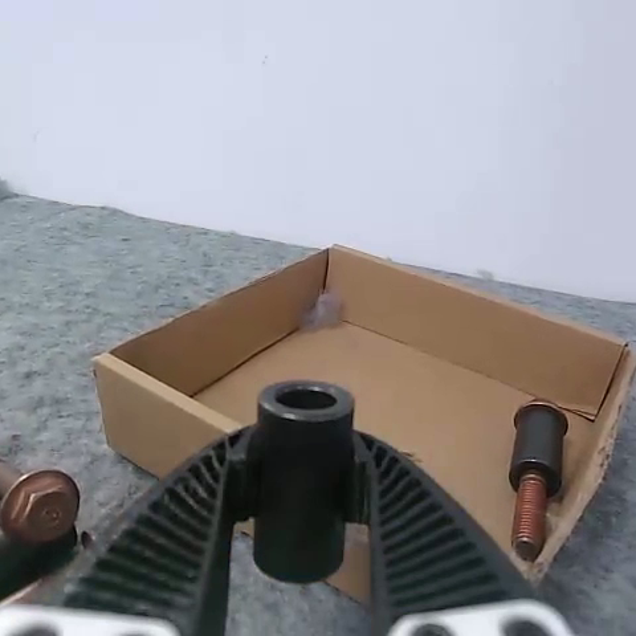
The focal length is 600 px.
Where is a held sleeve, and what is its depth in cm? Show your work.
Position in the image: (304, 484)
Edges: (298, 582), (305, 381)
Apparent size = √((305 − 298)² + (582 − 381)²) = 201 px
Real size ≈ 3.9 cm
Depth = focal length × real size ÷ apparent size = 600 × 3.9 ÷ 201 = 11.6 cm
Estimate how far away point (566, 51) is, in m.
0.35
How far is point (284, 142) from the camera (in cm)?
42.5
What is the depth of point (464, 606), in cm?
7.9
